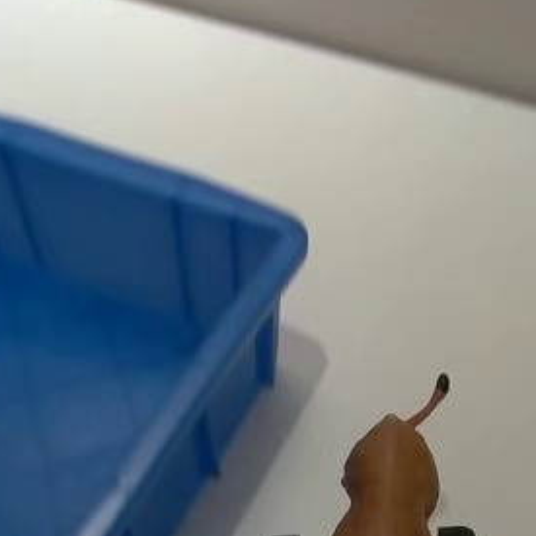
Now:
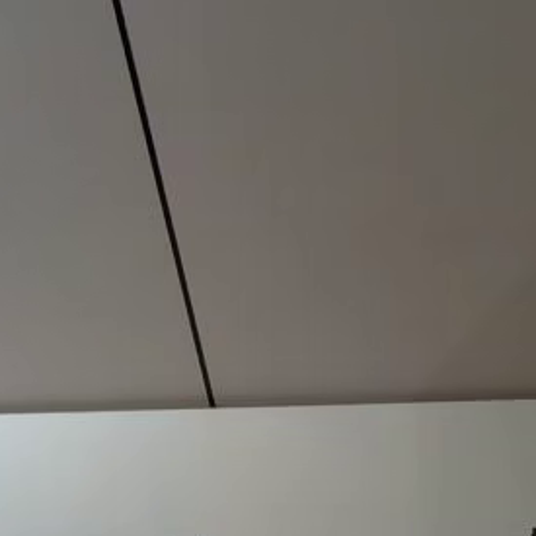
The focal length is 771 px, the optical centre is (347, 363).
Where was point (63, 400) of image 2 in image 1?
[407, 60]
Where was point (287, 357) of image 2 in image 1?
out of view
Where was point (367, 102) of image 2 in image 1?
out of view
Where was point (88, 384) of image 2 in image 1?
[449, 48]
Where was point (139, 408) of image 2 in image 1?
[495, 99]
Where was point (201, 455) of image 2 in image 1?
out of view
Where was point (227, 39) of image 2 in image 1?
out of view
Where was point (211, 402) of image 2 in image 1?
out of view
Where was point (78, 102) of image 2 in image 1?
out of view
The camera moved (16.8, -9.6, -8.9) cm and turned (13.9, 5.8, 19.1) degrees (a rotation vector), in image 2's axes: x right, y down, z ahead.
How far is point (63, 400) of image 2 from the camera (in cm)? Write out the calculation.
Same point in image 1: (407, 60)
Lens distortion: small
Corrected for the turn = (407, 60) rotated by (-13.9, -5.8, -19.1) degrees = (262, 267)
Shift in x = 262 - 63 = 199 px
Pixels from centre = 262 - 347 = -85 px
Depth = (focal length * move right - pixels from centre * move ahead) / shift = (771 * 16.8 - (-85) * (-8.9)) / 199 = (12952.8 - 756.5) / 199 = 12196.3 / 199 = 61.3 cm
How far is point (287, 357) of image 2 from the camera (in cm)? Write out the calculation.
Same point in image 1: out of view, so can't triangulate
Depth ~ 57.0 cm
